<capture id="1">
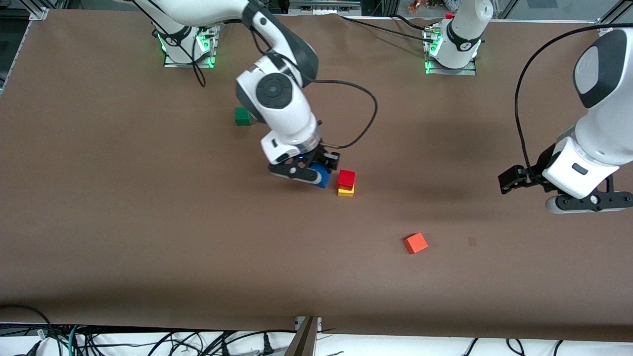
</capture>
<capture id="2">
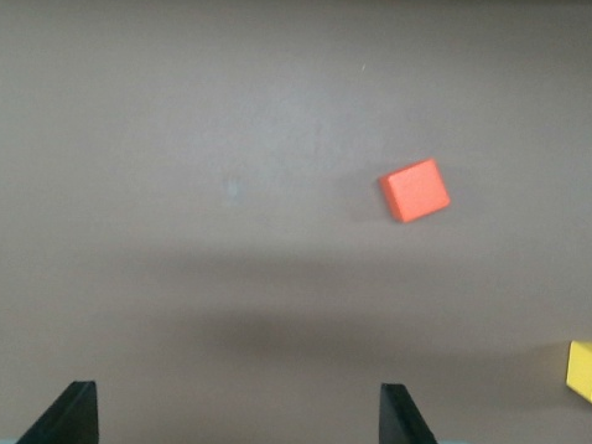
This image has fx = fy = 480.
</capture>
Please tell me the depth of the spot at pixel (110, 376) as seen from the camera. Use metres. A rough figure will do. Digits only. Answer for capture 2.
0.54

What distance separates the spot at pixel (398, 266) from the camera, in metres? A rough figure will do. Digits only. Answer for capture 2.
0.54

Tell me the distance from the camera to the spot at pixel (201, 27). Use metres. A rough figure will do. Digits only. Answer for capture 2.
0.51

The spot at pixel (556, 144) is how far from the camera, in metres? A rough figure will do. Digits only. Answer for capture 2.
0.53

